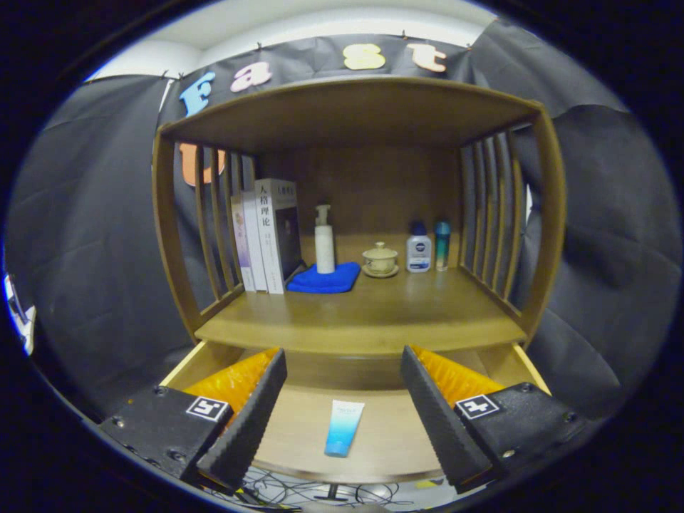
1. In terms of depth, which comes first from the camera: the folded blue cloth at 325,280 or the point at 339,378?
the point at 339,378
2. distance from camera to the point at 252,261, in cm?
~46.3 cm
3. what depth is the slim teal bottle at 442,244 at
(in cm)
~54.3 cm
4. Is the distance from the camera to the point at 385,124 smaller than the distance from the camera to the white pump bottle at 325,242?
yes
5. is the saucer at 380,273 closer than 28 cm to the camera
no
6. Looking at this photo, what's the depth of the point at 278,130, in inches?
~14.0 in
